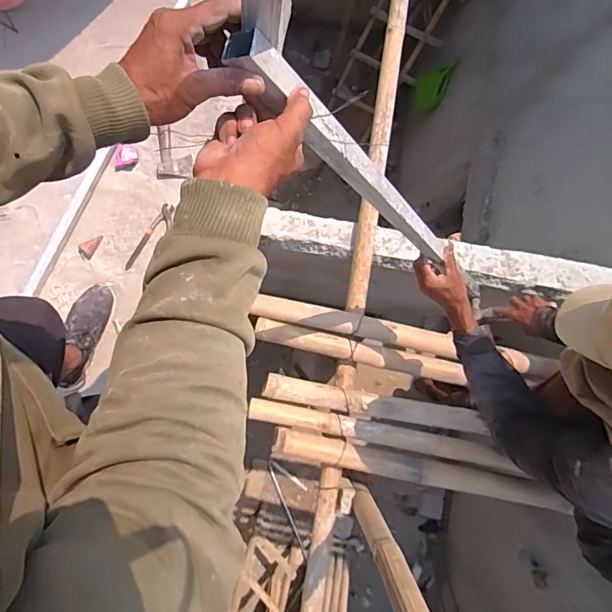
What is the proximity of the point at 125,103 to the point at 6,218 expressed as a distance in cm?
120.0

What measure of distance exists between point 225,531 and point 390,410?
3.431 feet

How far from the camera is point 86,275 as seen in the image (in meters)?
1.32

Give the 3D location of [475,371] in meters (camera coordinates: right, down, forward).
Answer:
(0.340, 0.121, 1.053)

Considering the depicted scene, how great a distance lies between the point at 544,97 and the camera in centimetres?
235.7

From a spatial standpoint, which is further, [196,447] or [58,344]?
[58,344]

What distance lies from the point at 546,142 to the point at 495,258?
1.21 m

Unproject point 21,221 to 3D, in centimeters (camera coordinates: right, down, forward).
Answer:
(-84.4, -25.2, 129.8)

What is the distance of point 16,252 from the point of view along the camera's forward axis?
1.30 meters

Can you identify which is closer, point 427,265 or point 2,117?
point 2,117

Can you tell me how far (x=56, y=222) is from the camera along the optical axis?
130.2 cm

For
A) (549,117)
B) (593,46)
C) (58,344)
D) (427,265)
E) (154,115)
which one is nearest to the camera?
(154,115)

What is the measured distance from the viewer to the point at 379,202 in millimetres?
681

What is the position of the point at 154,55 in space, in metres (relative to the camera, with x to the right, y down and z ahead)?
(-0.122, -0.200, 0.340)

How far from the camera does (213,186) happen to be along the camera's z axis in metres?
0.37

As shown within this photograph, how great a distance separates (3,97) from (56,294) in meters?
1.12

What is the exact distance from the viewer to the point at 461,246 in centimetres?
146.1

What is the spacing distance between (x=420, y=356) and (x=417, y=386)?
102 mm

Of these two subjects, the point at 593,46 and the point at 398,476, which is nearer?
the point at 398,476

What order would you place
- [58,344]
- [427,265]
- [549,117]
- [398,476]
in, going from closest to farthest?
1. [58,344]
2. [427,265]
3. [398,476]
4. [549,117]

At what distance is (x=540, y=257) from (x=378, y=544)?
3.002 ft

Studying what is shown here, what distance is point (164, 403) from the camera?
1.092 ft

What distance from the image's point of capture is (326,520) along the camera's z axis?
4.386ft
